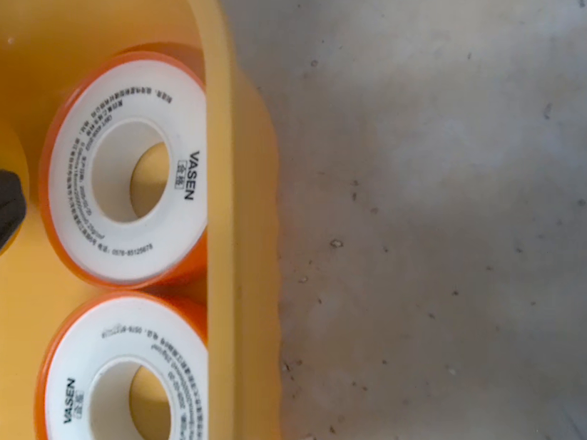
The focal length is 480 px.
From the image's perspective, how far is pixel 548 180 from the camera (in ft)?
0.457

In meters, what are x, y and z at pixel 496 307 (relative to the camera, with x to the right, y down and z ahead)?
(0.052, 0.022, 0.138)

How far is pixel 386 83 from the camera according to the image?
155 mm

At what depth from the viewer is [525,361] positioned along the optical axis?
0.134 meters

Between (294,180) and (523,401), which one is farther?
(294,180)

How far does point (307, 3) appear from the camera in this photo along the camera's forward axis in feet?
0.544

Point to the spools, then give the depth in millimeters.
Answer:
(73, 194), 135 millimeters

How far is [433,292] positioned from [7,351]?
0.517 feet

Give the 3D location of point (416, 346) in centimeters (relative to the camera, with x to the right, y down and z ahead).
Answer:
(3.4, 3.4, 14.1)

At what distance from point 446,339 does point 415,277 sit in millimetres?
17

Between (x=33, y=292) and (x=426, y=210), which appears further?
(x=33, y=292)

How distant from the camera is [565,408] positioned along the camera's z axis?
0.428 feet

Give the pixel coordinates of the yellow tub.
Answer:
[217, 135]

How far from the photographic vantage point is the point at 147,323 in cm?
12.7

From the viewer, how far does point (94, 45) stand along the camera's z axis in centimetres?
15.3

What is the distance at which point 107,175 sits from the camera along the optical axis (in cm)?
13.9

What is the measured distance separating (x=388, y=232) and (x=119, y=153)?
0.083 m
